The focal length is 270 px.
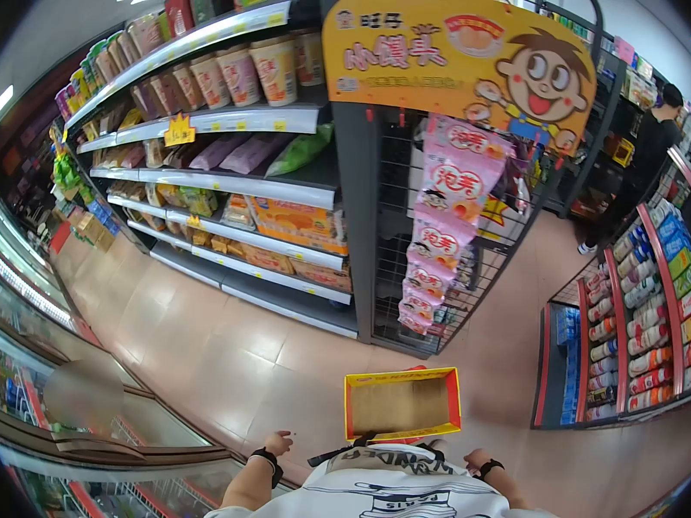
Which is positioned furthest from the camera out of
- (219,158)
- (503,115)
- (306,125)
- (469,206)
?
(219,158)

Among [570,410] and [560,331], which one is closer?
[570,410]

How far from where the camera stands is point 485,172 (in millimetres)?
318

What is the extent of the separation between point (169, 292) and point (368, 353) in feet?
5.038

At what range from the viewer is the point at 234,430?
1112mm

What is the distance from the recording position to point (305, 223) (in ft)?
2.299

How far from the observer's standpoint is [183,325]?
1517 mm

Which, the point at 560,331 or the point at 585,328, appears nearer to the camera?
the point at 585,328

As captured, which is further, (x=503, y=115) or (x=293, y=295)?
(x=293, y=295)

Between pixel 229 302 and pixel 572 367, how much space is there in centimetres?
207.6

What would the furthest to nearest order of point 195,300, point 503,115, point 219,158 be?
1. point 195,300
2. point 219,158
3. point 503,115

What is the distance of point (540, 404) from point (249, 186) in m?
1.567

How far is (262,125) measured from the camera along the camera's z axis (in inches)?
17.27

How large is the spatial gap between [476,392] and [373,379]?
2.856 ft

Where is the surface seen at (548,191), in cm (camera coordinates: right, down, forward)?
(158.5, -53.0, 157.1)

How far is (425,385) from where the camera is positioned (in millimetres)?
856

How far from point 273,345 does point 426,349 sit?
0.843 m

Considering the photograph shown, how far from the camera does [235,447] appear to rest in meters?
1.041

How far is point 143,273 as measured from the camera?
177.0 centimetres

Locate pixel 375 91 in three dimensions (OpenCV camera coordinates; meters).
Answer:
(0.038, -0.220, 0.298)

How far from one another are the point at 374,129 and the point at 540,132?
239 mm

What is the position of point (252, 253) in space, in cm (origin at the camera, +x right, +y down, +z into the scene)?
(-37.8, -2.3, 103.4)

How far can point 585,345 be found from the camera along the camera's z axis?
0.753 m
